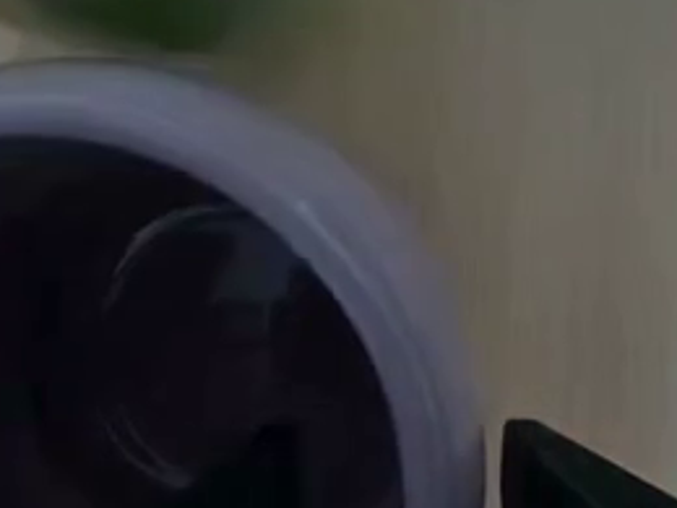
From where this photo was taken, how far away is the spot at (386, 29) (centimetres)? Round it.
17 centimetres
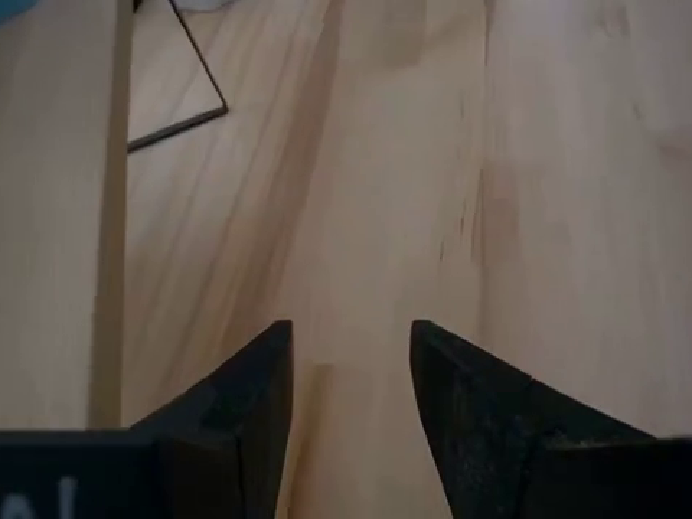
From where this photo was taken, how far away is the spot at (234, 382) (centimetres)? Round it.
7 centimetres
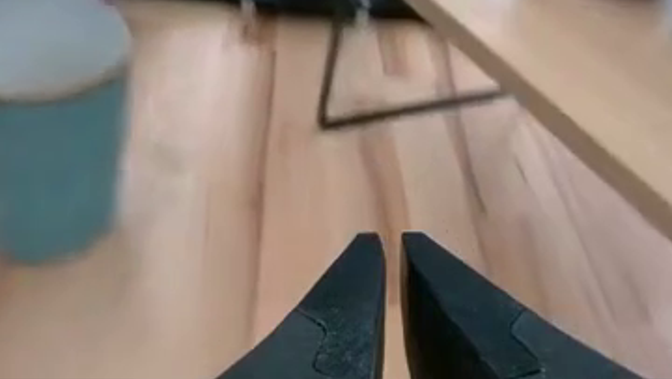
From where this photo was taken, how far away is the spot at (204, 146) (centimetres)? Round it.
42 centimetres
